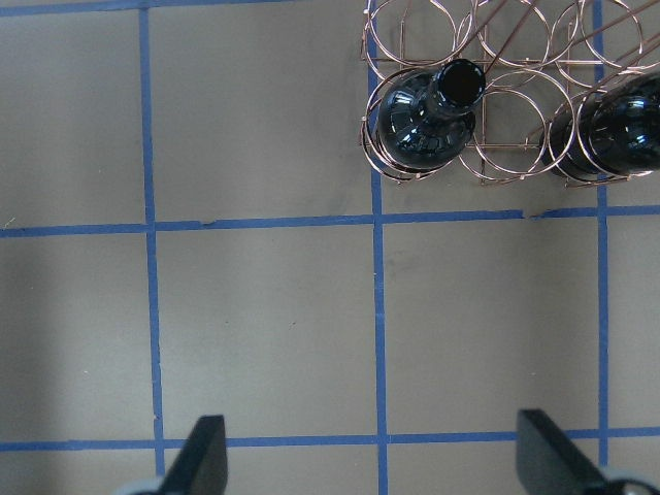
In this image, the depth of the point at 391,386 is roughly 514 millimetres.
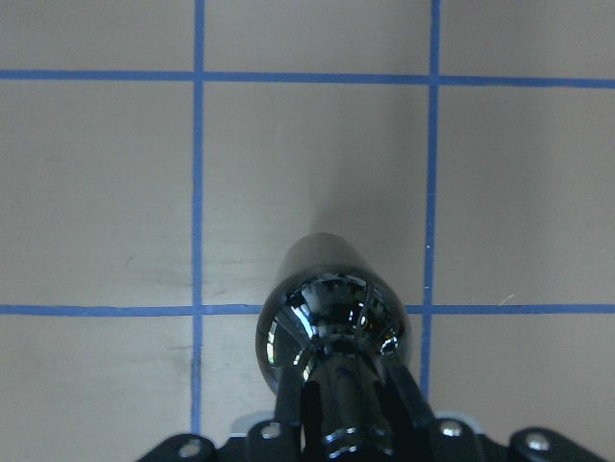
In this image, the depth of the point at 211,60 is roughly 448 millimetres.
